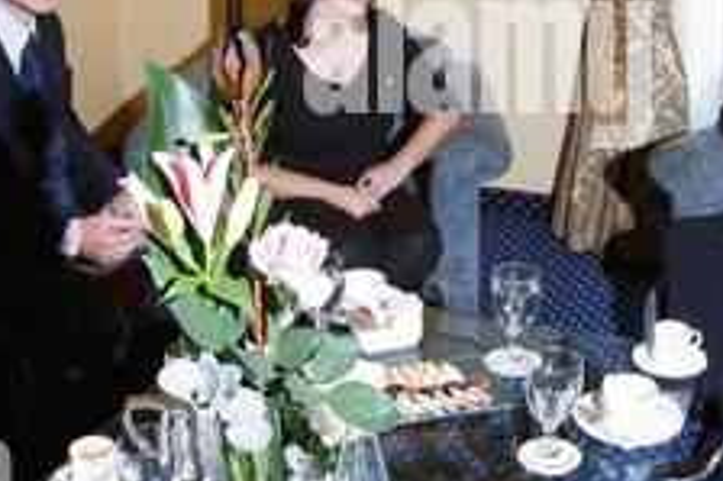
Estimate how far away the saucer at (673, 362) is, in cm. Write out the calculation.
Edge pixels: (631, 358), (707, 367)
Physical span ≈ 14.3 cm
Apparent span = √((707 - 631)² + (367 - 358)²) = 77 px
Focal length ≈ 1170 px
Depth = focal length · physical span / apparent span = 1170 · 14.3 / 77 = 217.3 cm
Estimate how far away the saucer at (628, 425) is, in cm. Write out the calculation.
Edge pixels: (572, 420), (684, 423)
Physical span ≈ 19.7 cm
Apparent span = √((684 - 572)² + (423 - 420)²) = 112 px
Depth = focal length · physical span / apparent span = 1170 · 19.7 / 112 = 205.8 cm
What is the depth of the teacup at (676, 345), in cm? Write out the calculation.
Edge pixels: (648, 340), (702, 340)
Physical span ≈ 10.5 cm
Apparent span = 702 - 648 = 54 px
Depth = focal length · physical span / apparent span = 1170 · 10.5 / 54 = 227.5 cm
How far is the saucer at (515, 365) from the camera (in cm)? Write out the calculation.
Edge pixels: (481, 361), (540, 361)
Physical span ≈ 11.3 cm
Apparent span = 540 - 481 = 59 px
Depth = focal length · physical span / apparent span = 1170 · 11.3 / 59 = 224.1 cm
